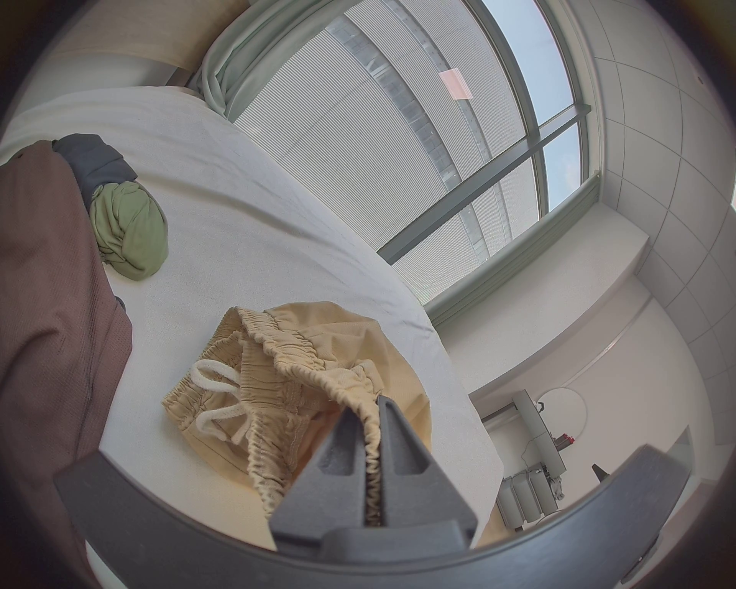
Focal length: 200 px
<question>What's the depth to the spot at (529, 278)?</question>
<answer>approx. 1.70 m</answer>
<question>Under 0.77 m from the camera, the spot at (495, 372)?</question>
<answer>no</answer>
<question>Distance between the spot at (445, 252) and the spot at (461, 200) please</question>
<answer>approx. 0.45 m</answer>
